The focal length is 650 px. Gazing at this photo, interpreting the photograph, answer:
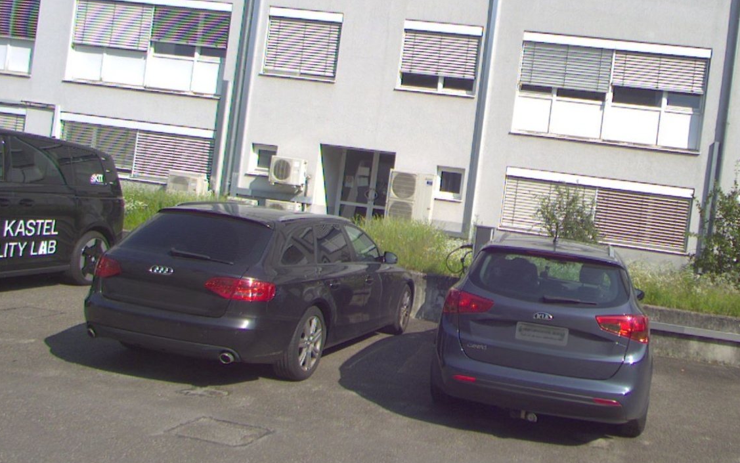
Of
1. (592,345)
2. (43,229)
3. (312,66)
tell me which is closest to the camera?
(592,345)

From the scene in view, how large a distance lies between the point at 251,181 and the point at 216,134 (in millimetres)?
1443

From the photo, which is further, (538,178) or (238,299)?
(538,178)

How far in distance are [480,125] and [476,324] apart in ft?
35.5

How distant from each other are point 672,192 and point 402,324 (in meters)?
8.56

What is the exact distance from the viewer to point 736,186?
43.8 feet

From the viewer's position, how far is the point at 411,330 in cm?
869

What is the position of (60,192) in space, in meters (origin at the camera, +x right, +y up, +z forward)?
(-3.79, 0.46, 8.79)

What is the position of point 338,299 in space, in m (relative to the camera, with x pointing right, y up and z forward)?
(-0.27, -0.61, 6.21)

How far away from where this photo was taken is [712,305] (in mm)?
8919

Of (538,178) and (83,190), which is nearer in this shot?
(83,190)

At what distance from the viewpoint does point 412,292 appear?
8.78 metres

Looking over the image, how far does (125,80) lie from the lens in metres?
17.7

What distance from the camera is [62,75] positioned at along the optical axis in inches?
710

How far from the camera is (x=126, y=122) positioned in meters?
17.5

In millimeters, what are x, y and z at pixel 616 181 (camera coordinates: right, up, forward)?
(5626, 1093, 14114)

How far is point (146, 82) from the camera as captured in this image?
57.5ft

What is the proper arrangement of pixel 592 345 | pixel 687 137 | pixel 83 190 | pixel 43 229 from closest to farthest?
pixel 592 345 → pixel 43 229 → pixel 83 190 → pixel 687 137

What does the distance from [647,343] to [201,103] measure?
14406 millimetres

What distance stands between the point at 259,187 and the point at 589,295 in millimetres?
12640

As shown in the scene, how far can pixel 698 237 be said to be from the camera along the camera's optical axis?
11552 millimetres

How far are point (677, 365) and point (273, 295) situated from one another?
5690mm

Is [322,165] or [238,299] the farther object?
[322,165]
